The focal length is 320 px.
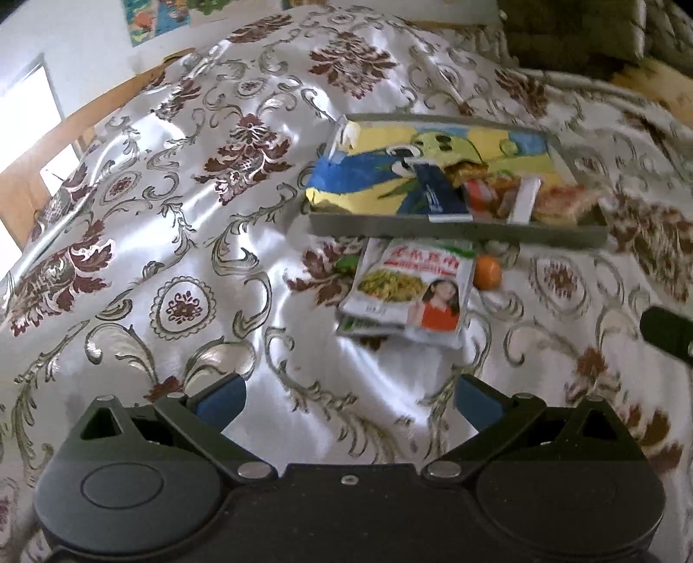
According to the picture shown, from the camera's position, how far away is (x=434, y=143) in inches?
17.92

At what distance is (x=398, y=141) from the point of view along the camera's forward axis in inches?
18.30

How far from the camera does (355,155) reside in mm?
455

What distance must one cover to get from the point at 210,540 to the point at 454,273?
11.00 inches

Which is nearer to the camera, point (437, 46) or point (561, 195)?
point (561, 195)

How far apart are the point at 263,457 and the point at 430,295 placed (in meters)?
0.183

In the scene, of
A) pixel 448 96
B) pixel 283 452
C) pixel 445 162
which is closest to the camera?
pixel 283 452

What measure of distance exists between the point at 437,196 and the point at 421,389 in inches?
8.47

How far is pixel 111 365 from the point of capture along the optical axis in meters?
0.214

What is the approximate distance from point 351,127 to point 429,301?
357 mm

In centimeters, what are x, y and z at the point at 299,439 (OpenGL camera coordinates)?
(-3.7, -10.3, -21.9)

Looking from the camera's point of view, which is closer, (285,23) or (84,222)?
(84,222)

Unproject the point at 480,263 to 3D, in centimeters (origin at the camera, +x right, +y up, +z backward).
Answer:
(12.5, 3.3, -29.3)

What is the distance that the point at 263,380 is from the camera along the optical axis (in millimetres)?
239

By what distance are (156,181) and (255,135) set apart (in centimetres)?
17.8

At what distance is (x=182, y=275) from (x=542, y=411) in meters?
0.327

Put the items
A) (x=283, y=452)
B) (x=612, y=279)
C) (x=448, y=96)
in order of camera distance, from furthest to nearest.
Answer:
(x=448, y=96)
(x=612, y=279)
(x=283, y=452)

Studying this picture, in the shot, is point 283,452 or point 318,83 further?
point 318,83

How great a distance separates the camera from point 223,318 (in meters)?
0.281

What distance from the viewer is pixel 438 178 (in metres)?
0.370

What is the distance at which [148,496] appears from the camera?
44 mm

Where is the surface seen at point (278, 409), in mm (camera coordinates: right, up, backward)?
(-53, -83, -228)

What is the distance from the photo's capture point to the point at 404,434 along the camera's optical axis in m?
0.219
